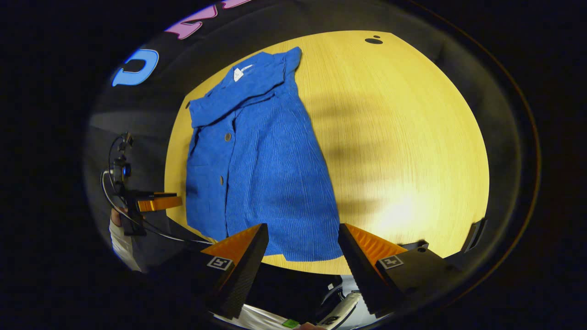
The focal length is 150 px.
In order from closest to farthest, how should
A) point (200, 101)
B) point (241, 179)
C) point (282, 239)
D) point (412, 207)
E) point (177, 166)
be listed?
point (412, 207), point (282, 239), point (241, 179), point (200, 101), point (177, 166)

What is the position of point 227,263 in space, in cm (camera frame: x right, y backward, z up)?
(-4.0, -6.3, -6.4)

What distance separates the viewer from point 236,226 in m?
0.281

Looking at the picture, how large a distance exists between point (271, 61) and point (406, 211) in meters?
0.535

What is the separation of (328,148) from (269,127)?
0.128 m

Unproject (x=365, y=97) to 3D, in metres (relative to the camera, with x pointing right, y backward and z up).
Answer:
(0.131, -0.218, 0.148)

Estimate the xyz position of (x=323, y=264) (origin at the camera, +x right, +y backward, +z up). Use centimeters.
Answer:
(5.1, -20.3, -19.0)

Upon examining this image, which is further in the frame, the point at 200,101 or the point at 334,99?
the point at 200,101

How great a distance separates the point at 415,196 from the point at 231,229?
0.368 metres

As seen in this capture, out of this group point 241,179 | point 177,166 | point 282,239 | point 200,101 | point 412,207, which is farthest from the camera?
point 177,166

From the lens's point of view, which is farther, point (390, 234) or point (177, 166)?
point (177, 166)

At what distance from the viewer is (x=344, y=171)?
219mm

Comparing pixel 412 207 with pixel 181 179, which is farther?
pixel 181 179

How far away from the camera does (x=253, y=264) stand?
0.084m

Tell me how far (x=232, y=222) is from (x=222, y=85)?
0.528 metres

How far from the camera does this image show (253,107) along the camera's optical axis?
1.044 feet

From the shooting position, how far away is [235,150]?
1.021ft

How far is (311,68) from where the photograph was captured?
27.9cm

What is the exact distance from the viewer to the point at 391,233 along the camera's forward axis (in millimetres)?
170

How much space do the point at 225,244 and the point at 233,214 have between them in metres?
0.216

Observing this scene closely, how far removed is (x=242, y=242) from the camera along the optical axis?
0.329ft

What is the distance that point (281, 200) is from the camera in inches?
9.52

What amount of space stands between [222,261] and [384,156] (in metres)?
0.240
